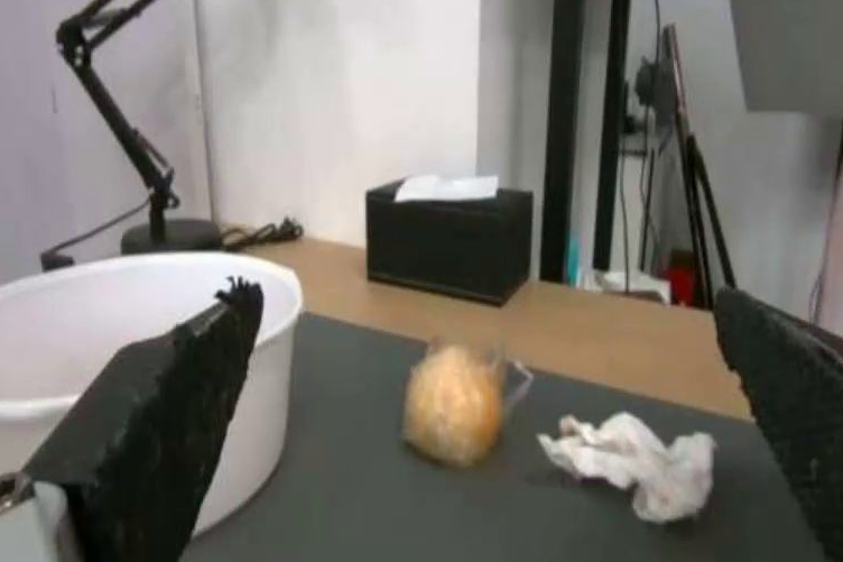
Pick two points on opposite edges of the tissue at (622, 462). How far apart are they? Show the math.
Actual size ≈ 12.2 cm
Edges: (538, 441), (711, 486)
Apparent size = sqrt((711 - 538)^2 + (486 - 441)^2) = 179 px
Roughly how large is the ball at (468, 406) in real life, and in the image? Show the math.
Actual size ≈ 7.5 cm
Edges: (411, 375), (502, 425)
Apparent size = sqrt((502 - 411)^2 + (425 - 375)^2) = 104 px
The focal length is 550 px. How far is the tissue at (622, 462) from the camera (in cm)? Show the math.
Depth = focal length * actual size / apparent size = 550 * 12.2 / 179 = 37.5 cm
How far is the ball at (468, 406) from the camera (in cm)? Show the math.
Depth = focal length * actual size / apparent size = 550 * 7.5 / 104 = 39.7 cm
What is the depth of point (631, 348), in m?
0.591
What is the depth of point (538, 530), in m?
0.353
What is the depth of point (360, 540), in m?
0.350
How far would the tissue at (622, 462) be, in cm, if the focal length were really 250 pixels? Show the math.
Depth = focal length * actual size / apparent size = 250 * 12.2 / 179 = 17.0 cm
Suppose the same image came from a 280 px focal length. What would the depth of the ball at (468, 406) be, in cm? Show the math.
Depth = focal length * actual size / apparent size = 280 * 7.5 / 104 = 20.2 cm
